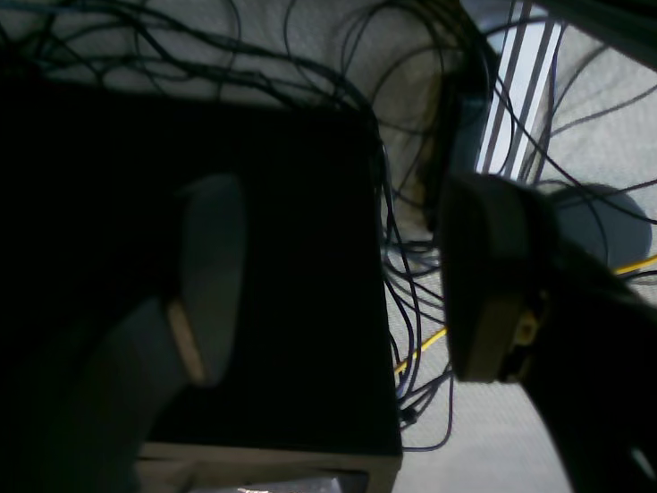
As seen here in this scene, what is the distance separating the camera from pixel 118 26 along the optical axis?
61.7 centimetres

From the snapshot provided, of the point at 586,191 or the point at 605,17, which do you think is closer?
the point at 605,17

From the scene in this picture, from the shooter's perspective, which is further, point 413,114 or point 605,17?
point 413,114

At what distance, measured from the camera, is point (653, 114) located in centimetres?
65.7

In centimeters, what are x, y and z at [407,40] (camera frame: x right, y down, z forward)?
(10.1, -26.3, 61.1)

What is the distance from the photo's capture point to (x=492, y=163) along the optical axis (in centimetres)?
63.0

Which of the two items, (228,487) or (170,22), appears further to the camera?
(170,22)

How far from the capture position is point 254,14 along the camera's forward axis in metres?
0.610

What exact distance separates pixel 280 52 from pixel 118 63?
210 millimetres

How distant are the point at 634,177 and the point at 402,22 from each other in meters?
0.418

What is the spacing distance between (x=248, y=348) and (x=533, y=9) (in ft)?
1.624

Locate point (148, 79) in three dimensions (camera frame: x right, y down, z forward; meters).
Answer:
(-0.235, -0.220, 0.647)

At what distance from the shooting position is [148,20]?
614mm

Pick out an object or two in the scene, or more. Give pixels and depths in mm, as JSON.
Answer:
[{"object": "black box", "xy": [275, 268], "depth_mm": 355}]

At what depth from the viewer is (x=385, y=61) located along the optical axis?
62.6cm

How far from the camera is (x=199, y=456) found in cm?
24.5

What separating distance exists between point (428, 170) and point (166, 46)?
15.14 inches

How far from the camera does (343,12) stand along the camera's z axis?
60.2 centimetres
